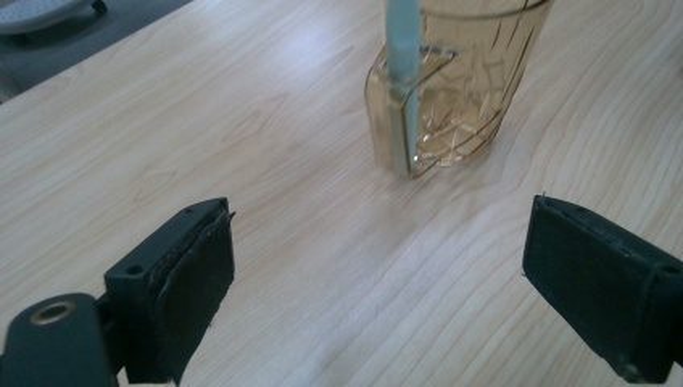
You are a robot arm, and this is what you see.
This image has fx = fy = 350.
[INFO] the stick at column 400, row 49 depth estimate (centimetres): 12.6
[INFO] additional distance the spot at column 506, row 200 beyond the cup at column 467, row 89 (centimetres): 3.8
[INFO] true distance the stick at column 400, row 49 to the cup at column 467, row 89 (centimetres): 5.2
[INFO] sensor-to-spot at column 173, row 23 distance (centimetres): 33.9
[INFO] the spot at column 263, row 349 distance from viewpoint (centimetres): 17.2
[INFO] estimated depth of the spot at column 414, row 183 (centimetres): 21.3
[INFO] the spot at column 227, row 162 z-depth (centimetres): 23.9
